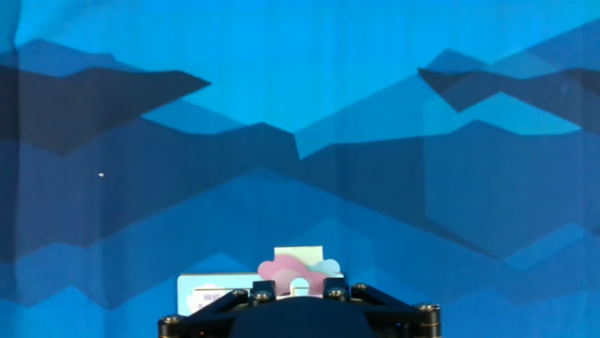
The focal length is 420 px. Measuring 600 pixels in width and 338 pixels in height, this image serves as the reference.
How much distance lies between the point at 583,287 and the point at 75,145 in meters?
0.477

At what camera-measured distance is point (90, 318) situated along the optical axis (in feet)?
1.265

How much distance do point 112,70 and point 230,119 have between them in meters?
0.111

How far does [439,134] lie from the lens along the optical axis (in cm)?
38.0

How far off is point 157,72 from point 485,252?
13.15 inches

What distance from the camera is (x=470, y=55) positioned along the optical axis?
1.233 feet

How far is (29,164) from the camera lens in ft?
1.239

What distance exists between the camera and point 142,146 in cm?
37.8

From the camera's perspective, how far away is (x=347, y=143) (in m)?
0.379

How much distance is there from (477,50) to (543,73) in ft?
0.205

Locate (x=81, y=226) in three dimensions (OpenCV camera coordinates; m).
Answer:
(-0.199, 0.046, 0.381)

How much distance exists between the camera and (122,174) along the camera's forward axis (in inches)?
14.91

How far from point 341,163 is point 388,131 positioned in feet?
0.166

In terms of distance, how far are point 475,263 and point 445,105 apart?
5.72 inches

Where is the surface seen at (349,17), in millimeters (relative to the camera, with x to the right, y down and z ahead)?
(40, -138, 373)

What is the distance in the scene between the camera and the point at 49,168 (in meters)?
0.378

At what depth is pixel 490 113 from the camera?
1.244 feet

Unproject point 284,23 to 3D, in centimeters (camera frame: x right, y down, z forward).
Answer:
(-1.7, -13.2, 37.3)
